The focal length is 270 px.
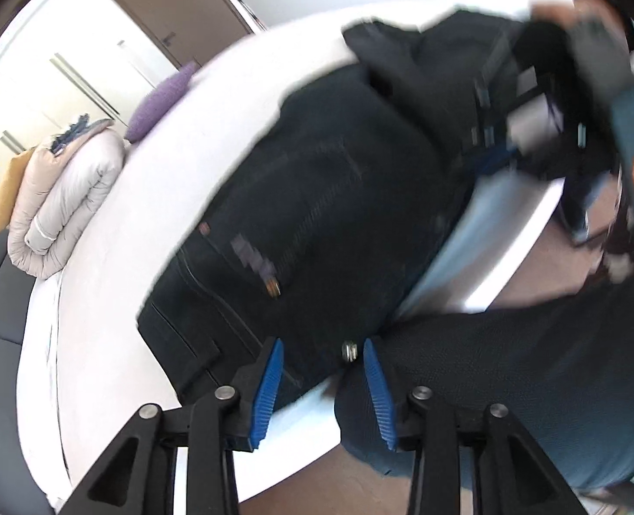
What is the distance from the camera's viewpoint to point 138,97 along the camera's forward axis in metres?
2.142

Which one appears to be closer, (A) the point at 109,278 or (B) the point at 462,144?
(B) the point at 462,144

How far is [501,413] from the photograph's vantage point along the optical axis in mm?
55

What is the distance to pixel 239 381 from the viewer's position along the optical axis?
0.259ft

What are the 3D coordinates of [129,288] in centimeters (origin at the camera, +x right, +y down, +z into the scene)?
(-31.1, 4.7, 36.3)

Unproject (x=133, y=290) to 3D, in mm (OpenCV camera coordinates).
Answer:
(-294, 48, 354)

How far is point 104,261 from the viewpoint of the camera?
0.495 meters

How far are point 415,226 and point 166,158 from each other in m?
0.637

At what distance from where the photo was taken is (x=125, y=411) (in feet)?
0.849

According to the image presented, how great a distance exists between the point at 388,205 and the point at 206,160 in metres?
0.372

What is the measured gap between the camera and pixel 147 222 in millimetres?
427

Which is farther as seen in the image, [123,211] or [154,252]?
[123,211]

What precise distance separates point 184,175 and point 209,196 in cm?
14.2

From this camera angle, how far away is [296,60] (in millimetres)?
482

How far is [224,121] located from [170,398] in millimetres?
485

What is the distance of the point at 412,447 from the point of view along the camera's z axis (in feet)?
0.191

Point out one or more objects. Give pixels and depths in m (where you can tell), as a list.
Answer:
- white bed (117, 318): 0.353 m
- pants (334, 216)

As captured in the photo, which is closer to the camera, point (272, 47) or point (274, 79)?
point (274, 79)
